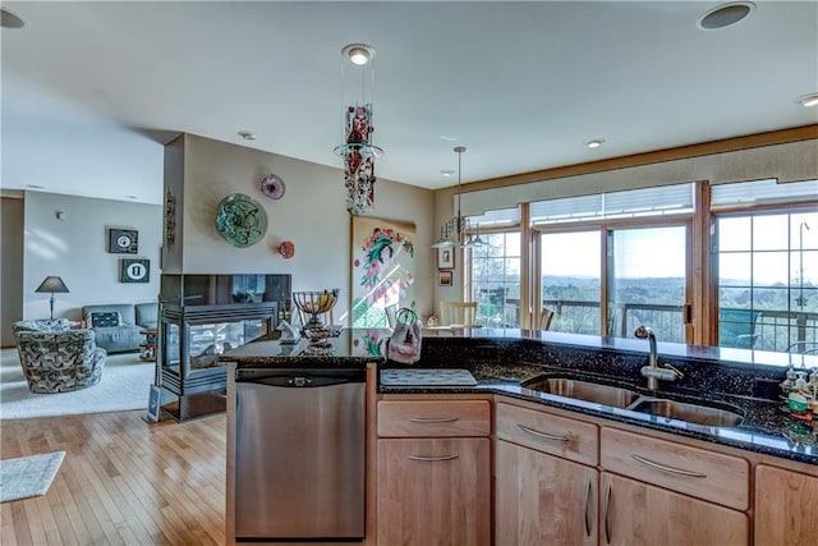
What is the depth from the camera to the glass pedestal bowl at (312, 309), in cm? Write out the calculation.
Edges: (292, 297), (338, 297)
Actual span across the view ~ 26.2 cm
Span in the image = 338 - 292 = 46 px
Focal length ~ 430 px
Distance from the camera = focal length * actual span / span in the image = 430 * 26.2 / 46 = 244.9 cm
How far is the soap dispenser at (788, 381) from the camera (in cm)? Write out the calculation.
Edges: (792, 367), (784, 396)
Actual span across the view ~ 12.0 cm
Span in the image = sqrt((792 - 784)**2 + (396 - 367)**2) = 30 px
Distance from the camera = focal length * actual span / span in the image = 430 * 12.0 / 30 = 172.0 cm
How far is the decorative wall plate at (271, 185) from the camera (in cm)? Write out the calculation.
Edges: (259, 187), (286, 187)
Actual span across the view ~ 30.0 cm
Span in the image = 286 - 259 = 27 px
Distance from the camera = focal length * actual span / span in the image = 430 * 30.0 / 27 = 477.8 cm
